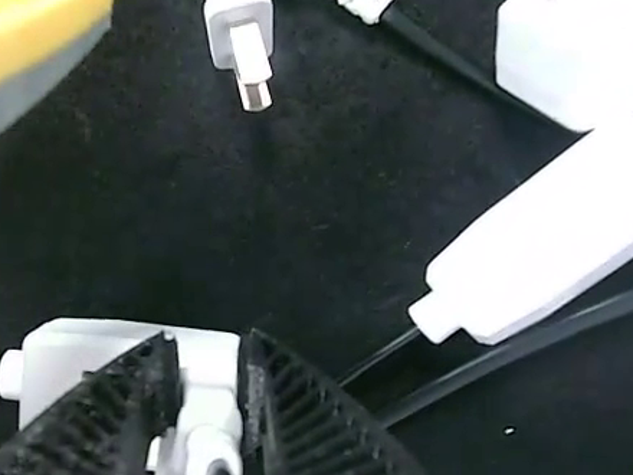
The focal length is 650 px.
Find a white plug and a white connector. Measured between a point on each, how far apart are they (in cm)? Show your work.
White plug: pixel (616, 193), depth ≈ 12.1 cm
White connector: pixel (239, 7), depth ≈ 13.8 cm
Difference in the image plane ≈ 8.0 cm
Depth difference = 13.8 - 12.1 = 1.7 cm
Distance = √(difference in the image plane² + depth difference²) = √(8.0² + 1.7²) = 8.2 cm
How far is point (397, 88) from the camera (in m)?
0.155
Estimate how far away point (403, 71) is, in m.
0.155
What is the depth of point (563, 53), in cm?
12.7
